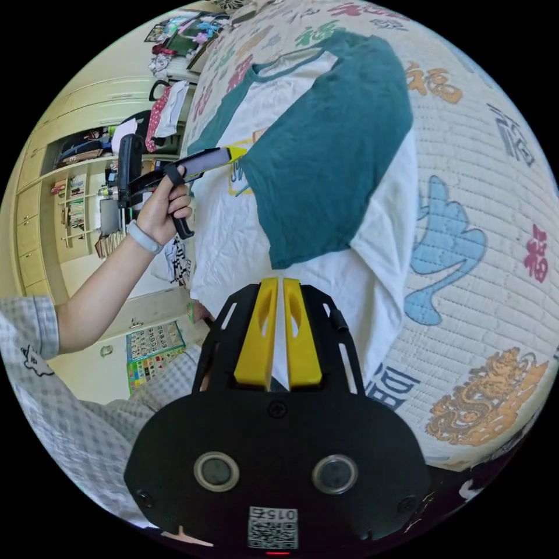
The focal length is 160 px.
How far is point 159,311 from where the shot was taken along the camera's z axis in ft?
6.266

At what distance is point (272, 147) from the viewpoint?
0.177 metres

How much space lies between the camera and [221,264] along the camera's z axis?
1.167 feet

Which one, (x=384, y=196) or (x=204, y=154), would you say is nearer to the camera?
(x=384, y=196)

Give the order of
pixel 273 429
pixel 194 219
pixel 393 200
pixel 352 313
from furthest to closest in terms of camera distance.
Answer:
pixel 194 219 > pixel 352 313 > pixel 393 200 > pixel 273 429

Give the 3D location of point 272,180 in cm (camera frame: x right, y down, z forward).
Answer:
(-1.1, -13.5, 19.2)

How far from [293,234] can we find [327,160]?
92 millimetres

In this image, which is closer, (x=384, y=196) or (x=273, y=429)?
(x=273, y=429)

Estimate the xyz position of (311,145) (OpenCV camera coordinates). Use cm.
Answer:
(3.3, -15.1, 14.1)

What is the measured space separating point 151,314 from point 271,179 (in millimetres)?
2475

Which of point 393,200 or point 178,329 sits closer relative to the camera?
point 393,200

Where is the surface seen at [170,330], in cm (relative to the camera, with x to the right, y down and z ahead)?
(-130.7, 55.5, 162.7)

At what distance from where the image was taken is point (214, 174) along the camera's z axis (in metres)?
0.309

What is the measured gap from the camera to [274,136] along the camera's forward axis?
169mm

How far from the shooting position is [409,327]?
0.400 ft

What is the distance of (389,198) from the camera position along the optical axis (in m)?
0.111

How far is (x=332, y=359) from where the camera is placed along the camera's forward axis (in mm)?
64

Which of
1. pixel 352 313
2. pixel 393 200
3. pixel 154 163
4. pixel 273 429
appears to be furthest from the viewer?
pixel 154 163

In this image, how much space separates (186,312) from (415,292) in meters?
2.387

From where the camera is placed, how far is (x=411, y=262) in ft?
0.368

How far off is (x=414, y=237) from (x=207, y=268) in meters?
0.434

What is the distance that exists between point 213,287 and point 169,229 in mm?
208

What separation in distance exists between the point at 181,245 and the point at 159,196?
0.448 m
